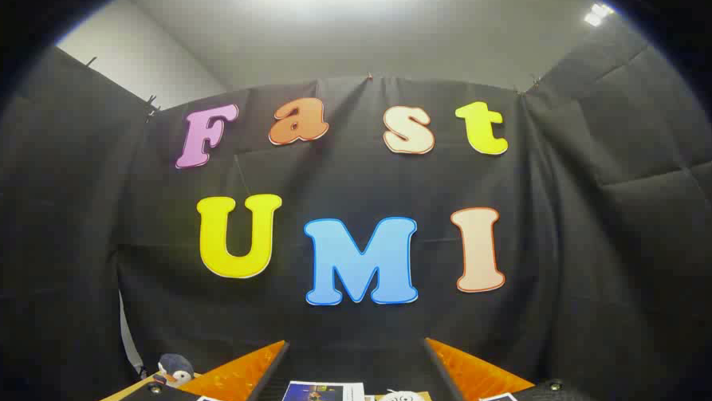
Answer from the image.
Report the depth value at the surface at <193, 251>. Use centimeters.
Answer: 76.5
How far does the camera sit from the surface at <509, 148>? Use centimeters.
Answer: 83.4
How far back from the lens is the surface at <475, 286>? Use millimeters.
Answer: 711
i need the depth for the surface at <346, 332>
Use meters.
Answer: 0.691
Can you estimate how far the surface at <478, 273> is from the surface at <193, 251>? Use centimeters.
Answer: 95.3
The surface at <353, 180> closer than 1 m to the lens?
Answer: yes
